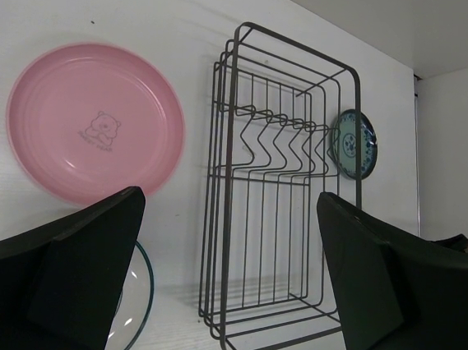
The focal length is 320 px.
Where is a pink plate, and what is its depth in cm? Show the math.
Location: (94, 120)
Edges: (9, 136), (180, 107)
Span in the image = sqrt((180 - 9)^2 + (136 - 107)^2) = 173 px
Actual span: about 19.5 cm
Distance from the camera = focal length * actual span / span in the image = 320 * 19.5 / 173 = 36.1 cm
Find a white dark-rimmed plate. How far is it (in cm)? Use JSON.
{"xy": [139, 289], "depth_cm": 40.3}
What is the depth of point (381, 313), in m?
0.082
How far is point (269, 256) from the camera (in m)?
0.534
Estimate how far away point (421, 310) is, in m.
0.064
